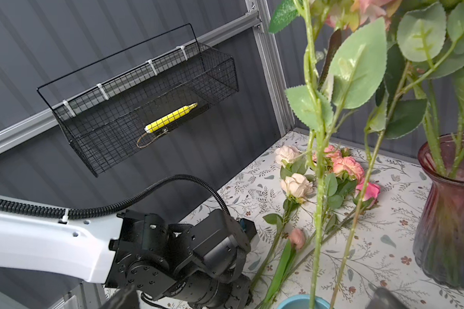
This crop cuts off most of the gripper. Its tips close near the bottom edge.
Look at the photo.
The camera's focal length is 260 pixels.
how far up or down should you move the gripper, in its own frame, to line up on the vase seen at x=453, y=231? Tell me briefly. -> You'd move 6.1 inches down.
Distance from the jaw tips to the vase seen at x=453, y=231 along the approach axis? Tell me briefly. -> Close to 8.3 inches.
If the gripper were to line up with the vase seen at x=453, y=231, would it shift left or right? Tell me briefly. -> Looks like right.
